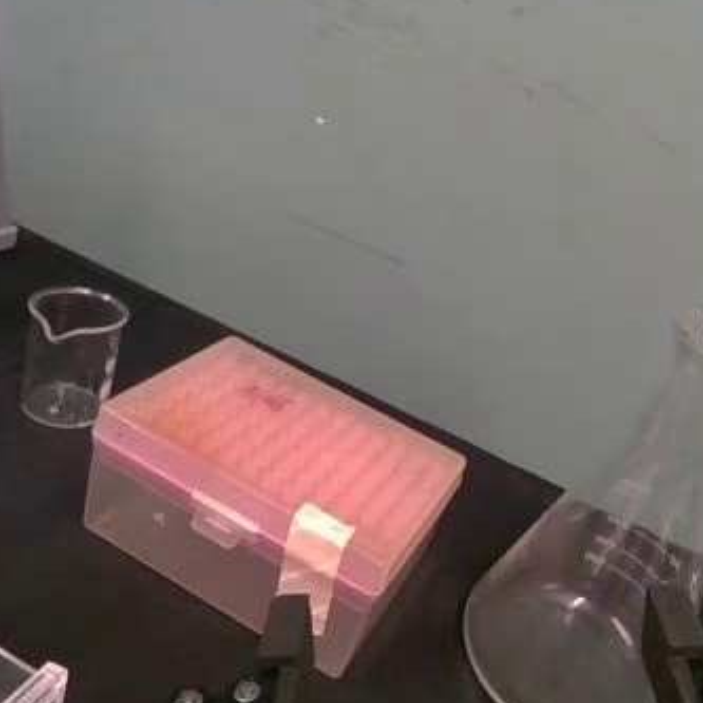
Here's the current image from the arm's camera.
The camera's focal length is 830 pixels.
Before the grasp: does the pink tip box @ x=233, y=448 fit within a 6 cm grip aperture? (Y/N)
N
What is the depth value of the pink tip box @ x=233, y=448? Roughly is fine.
29 cm
